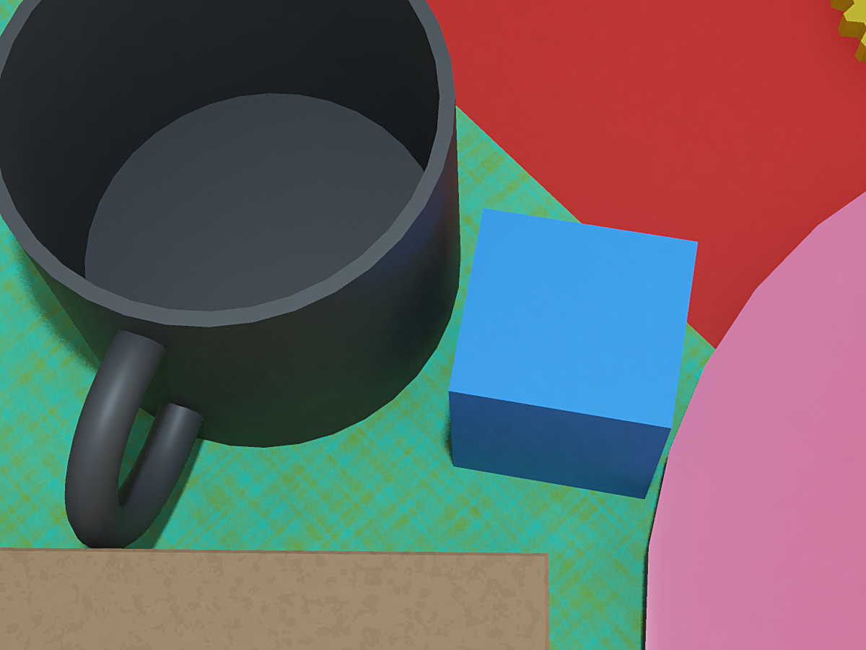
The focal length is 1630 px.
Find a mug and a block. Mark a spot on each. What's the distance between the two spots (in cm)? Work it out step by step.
Mug: at (227, 215), depth ≈ 38.4 cm
Block: at (569, 352), depth ≈ 31.6 cm
Gap across the image ≈ 8.1 cm
Depth gap = 38.4 - 31.6 = 6.8 cm
Straight-line distance = sqrt(gap across the image^2 + depth gap^2) = sqrt(8.1^2 + 6.8^2) = 10.6 cm
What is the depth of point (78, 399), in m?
0.374
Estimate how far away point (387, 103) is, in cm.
37.5
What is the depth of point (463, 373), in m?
0.315
